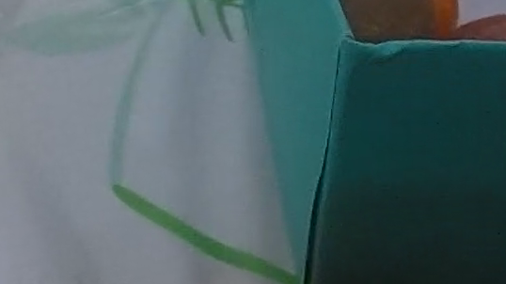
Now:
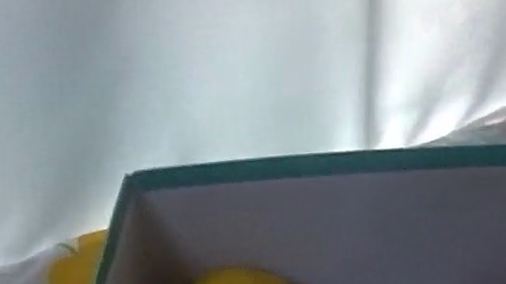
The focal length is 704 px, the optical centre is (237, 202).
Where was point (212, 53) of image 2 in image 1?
out of view
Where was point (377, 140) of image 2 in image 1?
out of view
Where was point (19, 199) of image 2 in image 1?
out of view
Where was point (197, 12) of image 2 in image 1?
out of view
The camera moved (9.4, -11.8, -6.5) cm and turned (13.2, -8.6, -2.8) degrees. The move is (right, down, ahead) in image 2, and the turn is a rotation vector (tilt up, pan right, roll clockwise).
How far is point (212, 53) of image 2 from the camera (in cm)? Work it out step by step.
Match in image 1: out of view, so can't triangulate
Estimated depth ≈ 39.1 cm
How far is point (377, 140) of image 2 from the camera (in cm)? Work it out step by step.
Match in image 1: out of view, so can't triangulate
Estimated depth ≈ 47.9 cm
